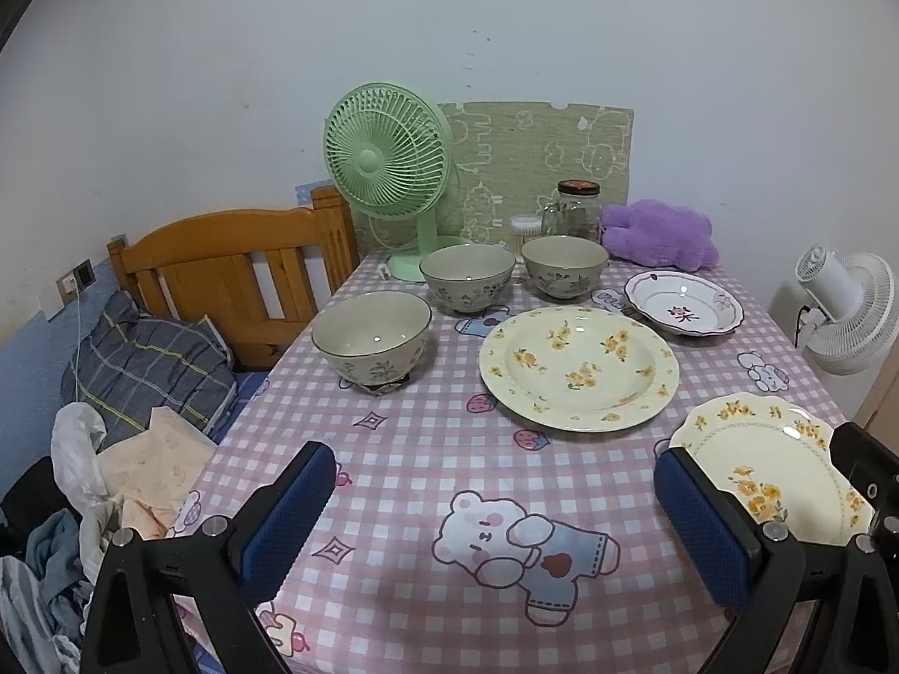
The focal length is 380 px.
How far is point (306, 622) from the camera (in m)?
0.187
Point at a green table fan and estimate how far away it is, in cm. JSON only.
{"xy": [388, 157], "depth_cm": 46.6}
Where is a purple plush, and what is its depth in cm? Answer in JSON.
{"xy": [647, 232], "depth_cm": 63.0}
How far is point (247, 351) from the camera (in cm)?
93.6
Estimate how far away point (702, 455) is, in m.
0.290
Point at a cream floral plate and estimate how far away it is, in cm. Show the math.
Location: (564, 367)
Edge pixels: (479, 354), (678, 384)
Apparent size = √((678 - 479)² + (384 - 354)²) = 201 px
Real size ≈ 20.2 cm
Depth = focal length · real size / apparent size = 380 · 20.2 / 201 = 38.2 cm
